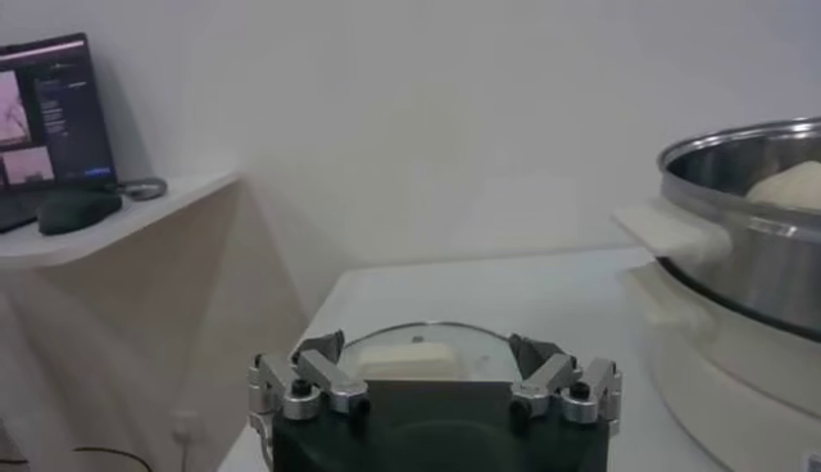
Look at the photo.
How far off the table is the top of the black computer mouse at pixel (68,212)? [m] 0.235 meters
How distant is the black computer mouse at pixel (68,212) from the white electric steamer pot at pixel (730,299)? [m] 0.666 meters
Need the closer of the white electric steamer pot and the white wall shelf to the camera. The white electric steamer pot
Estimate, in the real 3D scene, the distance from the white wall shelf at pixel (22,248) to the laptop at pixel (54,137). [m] 0.355 meters
